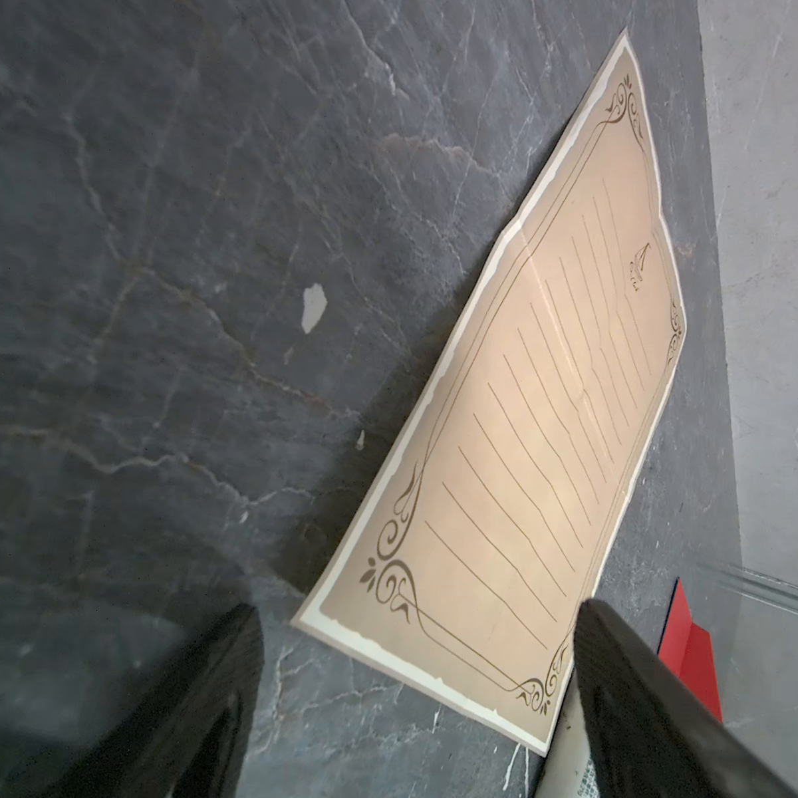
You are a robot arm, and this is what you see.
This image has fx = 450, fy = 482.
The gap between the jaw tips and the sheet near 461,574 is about 61 mm.
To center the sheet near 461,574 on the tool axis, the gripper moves 16 mm to the right and 37 mm down.
